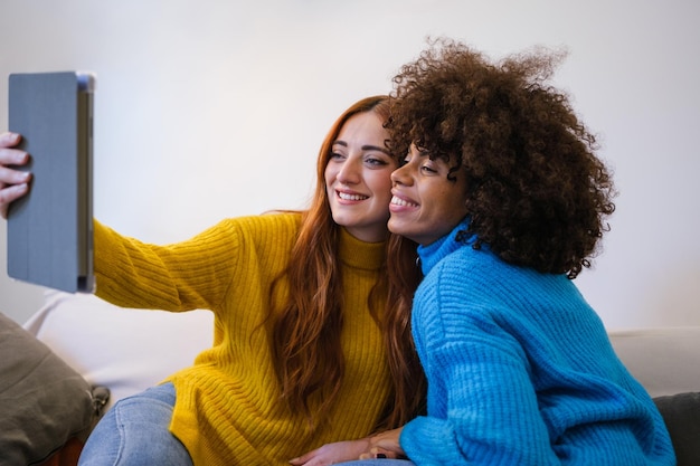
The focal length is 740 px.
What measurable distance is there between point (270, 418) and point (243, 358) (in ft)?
0.46

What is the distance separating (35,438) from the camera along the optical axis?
1643 millimetres

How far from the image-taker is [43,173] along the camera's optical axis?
3.32 feet

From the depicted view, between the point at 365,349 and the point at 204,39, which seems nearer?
the point at 365,349

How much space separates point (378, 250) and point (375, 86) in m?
0.74

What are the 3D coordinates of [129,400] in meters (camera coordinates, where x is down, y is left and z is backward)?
(0.34, 0.45, -1.52)

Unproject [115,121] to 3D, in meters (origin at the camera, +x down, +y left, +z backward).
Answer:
(-0.38, 0.79, -2.51)

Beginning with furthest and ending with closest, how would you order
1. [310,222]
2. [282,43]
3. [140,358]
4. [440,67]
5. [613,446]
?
[282,43] → [140,358] → [310,222] → [440,67] → [613,446]

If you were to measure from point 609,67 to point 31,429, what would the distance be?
171 centimetres

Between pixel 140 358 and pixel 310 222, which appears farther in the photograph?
pixel 140 358

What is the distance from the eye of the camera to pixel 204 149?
95.0 inches

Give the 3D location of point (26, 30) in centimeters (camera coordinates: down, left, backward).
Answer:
(-70, 112, -256)

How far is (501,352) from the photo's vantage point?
3.47 ft

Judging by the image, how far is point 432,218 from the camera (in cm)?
130

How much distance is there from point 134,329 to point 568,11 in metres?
1.46

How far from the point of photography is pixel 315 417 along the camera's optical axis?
1.53 meters

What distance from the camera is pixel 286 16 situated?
2.29 meters

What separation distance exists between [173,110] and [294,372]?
49.3 inches

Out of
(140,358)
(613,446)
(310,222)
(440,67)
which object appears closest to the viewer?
(613,446)

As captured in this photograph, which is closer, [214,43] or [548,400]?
[548,400]

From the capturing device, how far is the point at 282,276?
1.58 metres

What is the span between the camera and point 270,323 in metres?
1.56

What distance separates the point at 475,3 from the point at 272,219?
37.4 inches
